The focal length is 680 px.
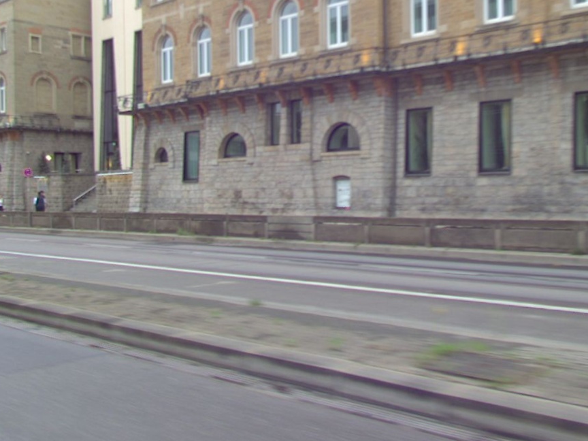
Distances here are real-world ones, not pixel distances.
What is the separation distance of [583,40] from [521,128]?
3.06 metres

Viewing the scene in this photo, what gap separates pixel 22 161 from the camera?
147 ft

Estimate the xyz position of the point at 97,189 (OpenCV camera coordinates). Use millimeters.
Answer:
(-11003, -1707, 38608)

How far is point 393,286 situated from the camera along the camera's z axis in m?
12.3

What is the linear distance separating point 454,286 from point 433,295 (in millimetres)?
1170

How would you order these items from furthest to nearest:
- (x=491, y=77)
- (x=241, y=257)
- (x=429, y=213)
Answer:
1. (x=429, y=213)
2. (x=491, y=77)
3. (x=241, y=257)

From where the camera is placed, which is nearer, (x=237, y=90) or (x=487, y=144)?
(x=487, y=144)

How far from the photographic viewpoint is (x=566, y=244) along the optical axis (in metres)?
16.0

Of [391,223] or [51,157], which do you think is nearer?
[391,223]

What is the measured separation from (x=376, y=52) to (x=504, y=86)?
4997 mm

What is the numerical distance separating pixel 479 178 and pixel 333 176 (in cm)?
568

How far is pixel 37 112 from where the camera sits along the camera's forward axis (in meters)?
45.9

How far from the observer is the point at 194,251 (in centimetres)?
2188

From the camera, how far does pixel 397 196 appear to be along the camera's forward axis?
23844 mm

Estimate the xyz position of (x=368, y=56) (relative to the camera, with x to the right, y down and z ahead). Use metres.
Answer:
(2.71, -5.74, 24.11)

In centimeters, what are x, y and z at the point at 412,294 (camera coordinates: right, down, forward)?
(193, 116, 1102)

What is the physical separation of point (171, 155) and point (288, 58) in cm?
869

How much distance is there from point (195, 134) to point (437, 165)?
43.2ft

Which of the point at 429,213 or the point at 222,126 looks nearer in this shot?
the point at 429,213

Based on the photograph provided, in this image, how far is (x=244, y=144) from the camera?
2846 centimetres

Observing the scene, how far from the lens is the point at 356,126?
24396mm

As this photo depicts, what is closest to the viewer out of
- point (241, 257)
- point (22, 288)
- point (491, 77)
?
point (22, 288)

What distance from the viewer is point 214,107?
2991cm
